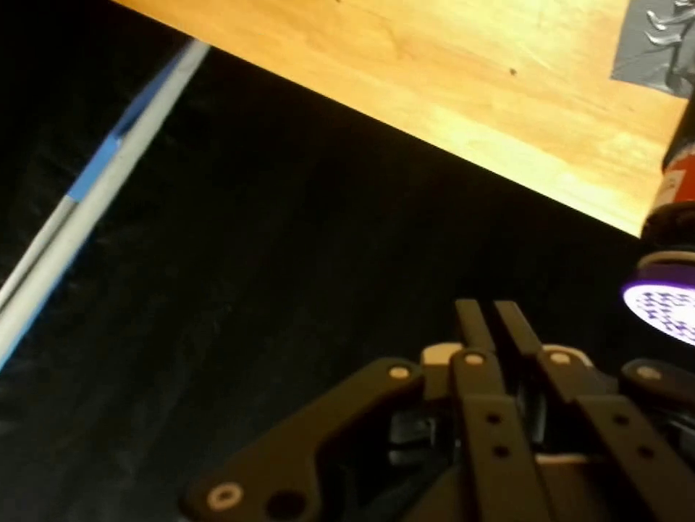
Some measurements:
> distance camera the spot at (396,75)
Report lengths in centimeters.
The camera is 44.9 cm from the spot at (396,75).
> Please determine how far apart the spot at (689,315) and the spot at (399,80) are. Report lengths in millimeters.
Looks like 318 mm.
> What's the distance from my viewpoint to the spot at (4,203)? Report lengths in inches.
Depth: 31.3 in.
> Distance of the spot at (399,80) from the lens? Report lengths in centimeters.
Roughly 45.1 cm from the viewpoint.
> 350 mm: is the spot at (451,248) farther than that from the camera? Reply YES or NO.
YES.
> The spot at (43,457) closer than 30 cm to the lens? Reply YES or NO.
NO.
